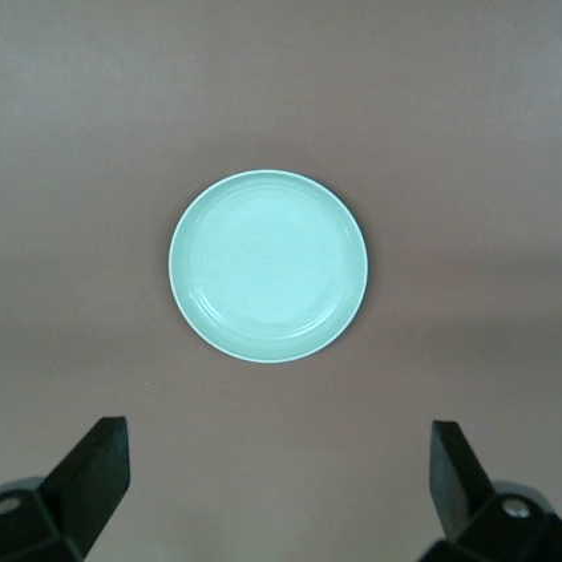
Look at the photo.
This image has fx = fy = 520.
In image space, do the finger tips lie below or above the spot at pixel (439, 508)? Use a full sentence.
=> In the frame, the finger tips are above the spot at pixel (439, 508).
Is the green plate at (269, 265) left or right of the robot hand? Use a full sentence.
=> For alignment with the green plate at (269, 265), the direction of travel is left.
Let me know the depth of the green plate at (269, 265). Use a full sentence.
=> In camera coordinates, the green plate at (269, 265) has a depth of 0.533 m.
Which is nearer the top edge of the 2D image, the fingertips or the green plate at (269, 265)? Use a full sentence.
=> The green plate at (269, 265) is closer to the top edge than the fingertips.
